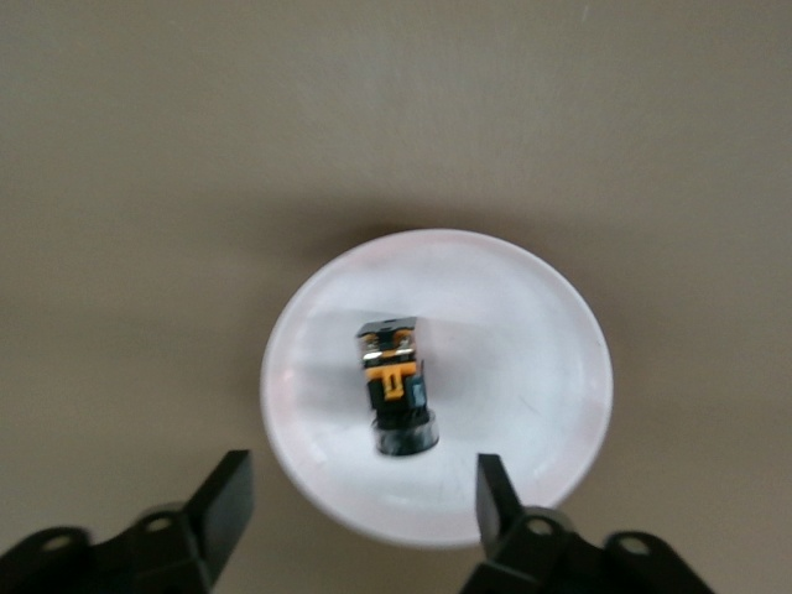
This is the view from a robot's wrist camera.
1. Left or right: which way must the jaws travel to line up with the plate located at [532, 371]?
Confirmed: right.
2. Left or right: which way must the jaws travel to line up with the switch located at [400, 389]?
Confirmed: right.
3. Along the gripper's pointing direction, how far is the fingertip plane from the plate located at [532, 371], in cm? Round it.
Looks like 10 cm.
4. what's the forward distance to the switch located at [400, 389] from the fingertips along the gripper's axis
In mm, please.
Close to 71 mm.
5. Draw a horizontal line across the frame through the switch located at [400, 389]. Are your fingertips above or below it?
In the frame, the fingertips are below the switch located at [400, 389].
